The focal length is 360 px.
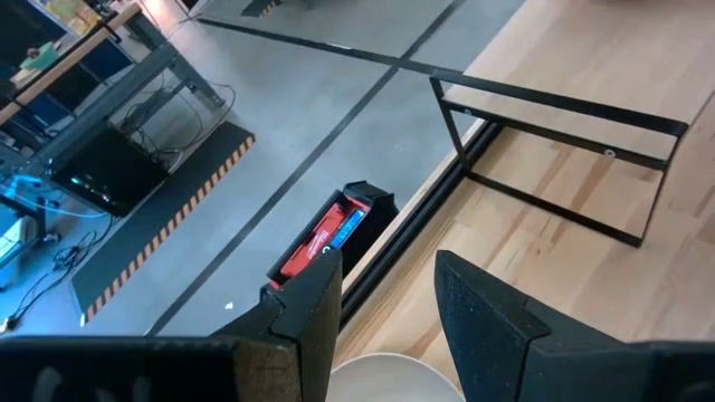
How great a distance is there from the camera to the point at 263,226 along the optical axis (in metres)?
1.962

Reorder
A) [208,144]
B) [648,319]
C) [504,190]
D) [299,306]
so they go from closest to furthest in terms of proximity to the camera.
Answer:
[299,306]
[648,319]
[504,190]
[208,144]

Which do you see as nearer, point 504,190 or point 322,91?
point 504,190

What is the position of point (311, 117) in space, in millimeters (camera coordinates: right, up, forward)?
(-313, 557, 2330)

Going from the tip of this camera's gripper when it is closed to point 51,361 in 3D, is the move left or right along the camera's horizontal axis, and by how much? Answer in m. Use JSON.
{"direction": "left", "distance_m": 0.040}

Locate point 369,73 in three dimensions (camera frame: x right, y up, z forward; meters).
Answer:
(0.061, 0.845, 2.328)

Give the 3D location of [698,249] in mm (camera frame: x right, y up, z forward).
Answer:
(317, -42, 335)

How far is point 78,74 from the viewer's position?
257.0 cm

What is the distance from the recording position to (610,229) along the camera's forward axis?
0.374 m

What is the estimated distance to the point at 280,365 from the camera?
0.048 metres

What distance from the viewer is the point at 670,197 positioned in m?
0.369

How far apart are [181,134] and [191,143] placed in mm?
215

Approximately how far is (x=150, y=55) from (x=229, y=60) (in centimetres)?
93.0

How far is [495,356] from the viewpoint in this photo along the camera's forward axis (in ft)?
0.229

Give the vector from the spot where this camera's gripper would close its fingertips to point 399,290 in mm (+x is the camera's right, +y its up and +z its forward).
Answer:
(38, -86, 329)

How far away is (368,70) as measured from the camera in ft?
7.685

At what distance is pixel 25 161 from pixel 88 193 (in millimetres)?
437

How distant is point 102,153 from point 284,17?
2.053m

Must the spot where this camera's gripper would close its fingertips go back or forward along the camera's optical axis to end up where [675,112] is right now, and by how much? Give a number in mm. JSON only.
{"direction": "forward", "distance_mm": 153}

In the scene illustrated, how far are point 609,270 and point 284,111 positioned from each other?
2.403 meters

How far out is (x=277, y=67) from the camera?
292.2 cm

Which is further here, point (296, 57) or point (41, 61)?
point (296, 57)

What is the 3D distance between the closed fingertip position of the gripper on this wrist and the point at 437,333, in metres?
0.318

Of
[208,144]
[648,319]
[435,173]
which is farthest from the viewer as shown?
[208,144]

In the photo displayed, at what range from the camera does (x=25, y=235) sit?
9.075 feet

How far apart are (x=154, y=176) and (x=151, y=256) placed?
709 mm

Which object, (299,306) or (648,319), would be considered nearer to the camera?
(299,306)
